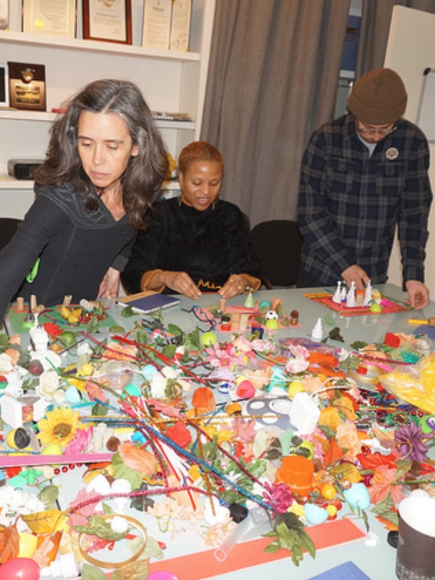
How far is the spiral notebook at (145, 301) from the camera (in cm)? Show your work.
Opposite edges: (124, 306), (178, 298)
True span ≈ 20.5 cm
Span in the image = sqrt((178 - 124)^2 + (306 - 298)^2) = 55 px
Focal length ≈ 550 px
Depth = focal length * true span / span in the image = 550 * 20.5 / 55 = 205.0 cm
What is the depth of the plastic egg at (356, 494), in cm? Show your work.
Opposite edges: (360, 482), (360, 510)
True span ≈ 5.5 cm
Span in the image = 510 - 482 = 28 px
Depth = focal length * true span / span in the image = 550 * 5.5 / 28 = 108.0 cm
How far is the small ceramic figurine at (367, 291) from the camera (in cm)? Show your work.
Opposite edges: (370, 279), (366, 306)
True span ≈ 10.8 cm
Span in the image = sqrt((370 - 366)^2 + (306 - 279)^2) = 27 px
Depth = focal length * true span / span in the image = 550 * 10.8 / 27 = 220.0 cm
